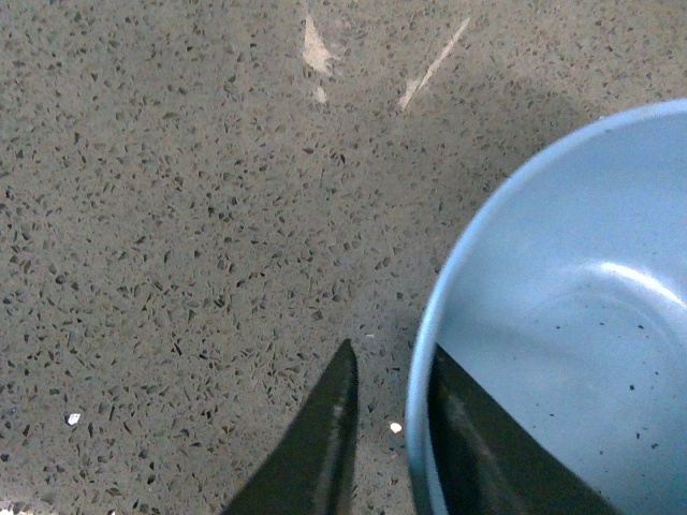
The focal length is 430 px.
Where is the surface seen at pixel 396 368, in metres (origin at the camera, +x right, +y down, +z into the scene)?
(0.016, 0.032, 0.130)

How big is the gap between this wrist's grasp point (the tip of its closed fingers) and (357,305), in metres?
0.032

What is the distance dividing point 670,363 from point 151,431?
15.5 centimetres

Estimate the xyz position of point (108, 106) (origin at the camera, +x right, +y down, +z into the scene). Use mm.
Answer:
(-73, -49, 133)

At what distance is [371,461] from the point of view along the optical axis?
12.4 cm

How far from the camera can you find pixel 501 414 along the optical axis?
7.3cm

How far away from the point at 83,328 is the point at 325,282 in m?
0.070

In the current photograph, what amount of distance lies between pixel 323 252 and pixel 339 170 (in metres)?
0.029

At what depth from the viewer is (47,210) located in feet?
0.405

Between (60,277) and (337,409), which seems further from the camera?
(60,277)

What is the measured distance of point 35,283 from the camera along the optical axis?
0.390 ft

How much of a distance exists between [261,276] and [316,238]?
2.1cm

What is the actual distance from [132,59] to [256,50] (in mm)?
40

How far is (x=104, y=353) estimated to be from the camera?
0.118m

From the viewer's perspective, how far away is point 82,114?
131 millimetres

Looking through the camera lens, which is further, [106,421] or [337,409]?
[106,421]

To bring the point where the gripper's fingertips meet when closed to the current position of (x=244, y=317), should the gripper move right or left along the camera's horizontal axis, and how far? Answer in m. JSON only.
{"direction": "left", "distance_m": 0.038}

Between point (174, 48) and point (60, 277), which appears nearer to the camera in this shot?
point (60, 277)

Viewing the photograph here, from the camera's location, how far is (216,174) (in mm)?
134

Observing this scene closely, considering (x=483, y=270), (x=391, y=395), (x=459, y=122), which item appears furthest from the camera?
(x=459, y=122)

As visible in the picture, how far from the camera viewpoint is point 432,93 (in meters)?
0.153

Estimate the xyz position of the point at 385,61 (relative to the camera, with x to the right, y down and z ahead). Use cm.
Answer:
(1.5, -7.3, 15.3)

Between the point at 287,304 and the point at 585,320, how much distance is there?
0.091 metres

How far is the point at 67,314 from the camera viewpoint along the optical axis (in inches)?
4.67

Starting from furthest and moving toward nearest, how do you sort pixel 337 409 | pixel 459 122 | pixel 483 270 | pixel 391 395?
pixel 459 122
pixel 391 395
pixel 483 270
pixel 337 409

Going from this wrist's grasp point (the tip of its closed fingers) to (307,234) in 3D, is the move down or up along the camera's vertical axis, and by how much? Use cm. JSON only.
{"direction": "up", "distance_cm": 3.1}

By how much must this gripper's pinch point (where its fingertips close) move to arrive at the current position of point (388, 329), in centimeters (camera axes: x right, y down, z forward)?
(0.5, -0.1, 3.1)
